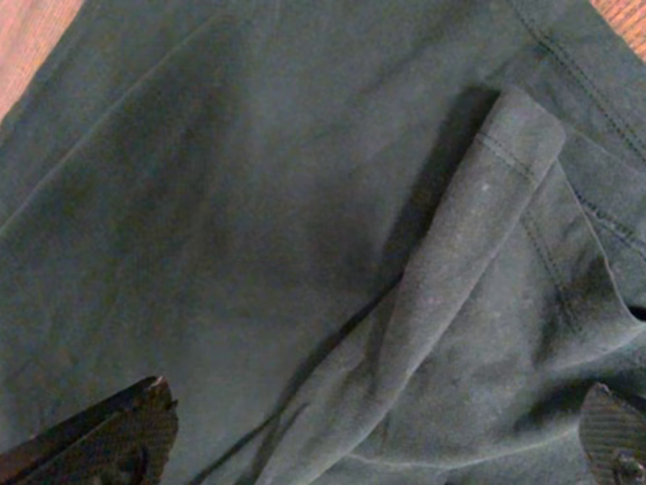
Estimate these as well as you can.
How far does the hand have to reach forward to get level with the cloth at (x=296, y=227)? To be level with the cloth at (x=296, y=227), the gripper must still advance 14 centimetres.
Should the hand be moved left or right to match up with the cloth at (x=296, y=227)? Compared with the jaws, the cloth at (x=296, y=227) is off to the left.
